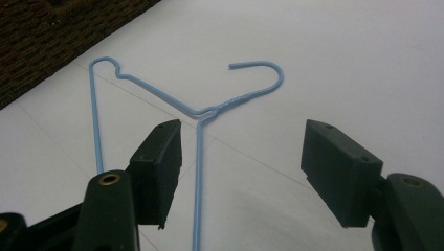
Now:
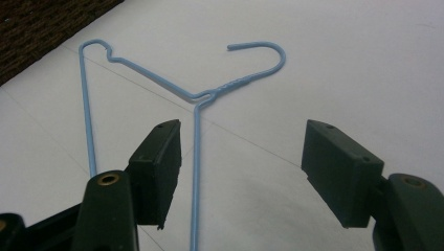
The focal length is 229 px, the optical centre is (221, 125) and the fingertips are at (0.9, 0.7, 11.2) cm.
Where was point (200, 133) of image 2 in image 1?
[203, 147]
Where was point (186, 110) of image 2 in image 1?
[190, 125]
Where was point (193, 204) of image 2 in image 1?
[195, 214]
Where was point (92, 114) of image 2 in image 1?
[101, 128]
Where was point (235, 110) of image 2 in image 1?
[235, 126]
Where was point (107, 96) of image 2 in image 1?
[115, 111]
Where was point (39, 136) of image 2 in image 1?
[49, 148]
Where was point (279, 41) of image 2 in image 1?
[277, 60]
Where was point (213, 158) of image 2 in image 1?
[214, 172]
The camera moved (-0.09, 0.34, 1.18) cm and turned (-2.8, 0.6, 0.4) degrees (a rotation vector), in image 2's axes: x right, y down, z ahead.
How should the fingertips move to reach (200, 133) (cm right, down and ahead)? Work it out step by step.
In image 1: (203, 147)
Lens distortion: small
Corrected for the turn = (203, 147) rotated by (2.8, -0.6, -0.4) degrees = (201, 136)
Disparity in y = 136 − 133 = 3 px, too small to triangulate
Depth by eye ≈ 18.5 cm
Right of the camera = (x − centre x) × depth ÷ focal length = (200 − 221) × 18.5 ÷ 229 = -1.7 cm
Down from the camera = (y − centre y) × depth ÷ focal length = (133 − 125) × 18.5 ÷ 229 = 0.6 cm
From the fingertips = (right, down, depth) − fingertips = (-1.7, 0.6, 18.5) − (0.9, 0.7, 11.2) = (-2.6, -0.1, 7.3) cm
Between the fingers? no
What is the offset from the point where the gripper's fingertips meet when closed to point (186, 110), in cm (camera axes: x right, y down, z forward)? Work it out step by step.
In image 1: (190, 125)
Lens distortion: small
Corrected for the turn = (190, 125) rotated by (2.8, -0.6, -0.4) degrees = (187, 114)
Disparity in y = 114 − 110 = 4 px, too small to triangulate
Depth by eye ≈ 20.3 cm
Right of the camera = (x − centre x) × depth ÷ focal length = (186 − 221) × 20.3 ÷ 229 = -3.1 cm
Down from the camera = (y − centre y) × depth ÷ focal length = (110 − 125) × 20.3 ÷ 229 = -1.3 cm
From the fingertips = (right, down, depth) − fingertips = (-3.1, -1.3, 20.3) − (0.9, 0.7, 11.2) = (-4.0, -2.0, 9.1) cm
Between the fingers? no
